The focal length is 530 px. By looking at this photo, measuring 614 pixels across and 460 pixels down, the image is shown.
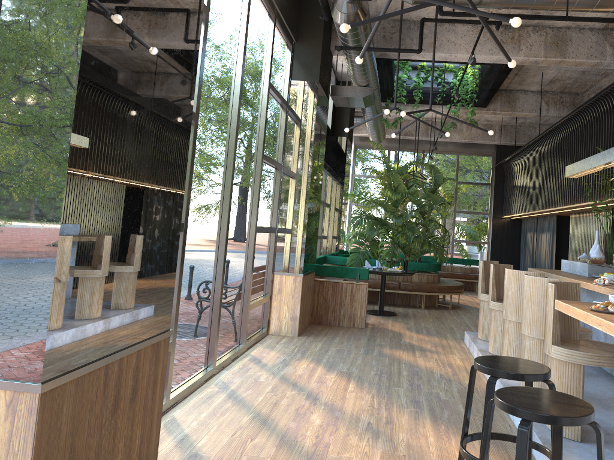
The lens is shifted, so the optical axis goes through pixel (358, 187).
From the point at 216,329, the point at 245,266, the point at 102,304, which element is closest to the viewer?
the point at 102,304

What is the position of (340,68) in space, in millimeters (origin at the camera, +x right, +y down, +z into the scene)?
(-327, -2276, 10182)

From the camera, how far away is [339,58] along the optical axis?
958 centimetres

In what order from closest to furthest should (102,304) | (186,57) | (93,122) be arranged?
(93,122) < (102,304) < (186,57)

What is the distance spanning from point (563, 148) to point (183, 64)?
809 cm

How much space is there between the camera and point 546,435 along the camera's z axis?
3448mm

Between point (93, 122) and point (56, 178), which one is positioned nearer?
point (56, 178)

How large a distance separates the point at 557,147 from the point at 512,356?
225 inches

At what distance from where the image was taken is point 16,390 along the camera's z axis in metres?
1.80

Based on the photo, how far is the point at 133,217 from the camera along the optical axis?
2.35m

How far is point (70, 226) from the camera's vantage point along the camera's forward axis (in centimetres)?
191

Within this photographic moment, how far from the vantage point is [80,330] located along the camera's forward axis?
201cm

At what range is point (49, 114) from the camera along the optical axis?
1888 millimetres

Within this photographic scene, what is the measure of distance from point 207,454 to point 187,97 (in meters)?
2.07

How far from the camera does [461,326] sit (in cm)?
843

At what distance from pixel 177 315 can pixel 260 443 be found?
3.60 ft

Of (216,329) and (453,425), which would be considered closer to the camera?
(453,425)

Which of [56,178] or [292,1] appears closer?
[56,178]

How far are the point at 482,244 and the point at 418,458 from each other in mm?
11782

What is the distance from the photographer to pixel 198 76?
3.95 metres

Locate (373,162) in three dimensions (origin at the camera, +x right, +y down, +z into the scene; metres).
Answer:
(0.45, -0.71, 15.11)

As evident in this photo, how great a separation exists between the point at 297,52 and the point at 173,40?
4494 mm

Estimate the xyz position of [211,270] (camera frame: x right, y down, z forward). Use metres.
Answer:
(-1.28, 0.73, 4.66)
